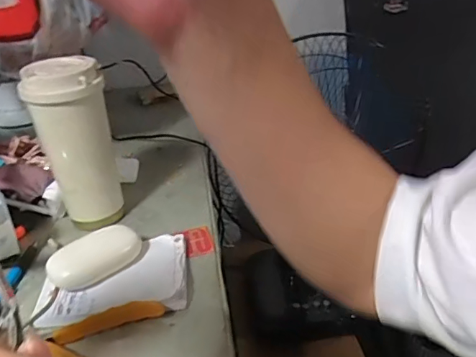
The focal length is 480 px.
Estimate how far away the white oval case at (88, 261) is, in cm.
48.8
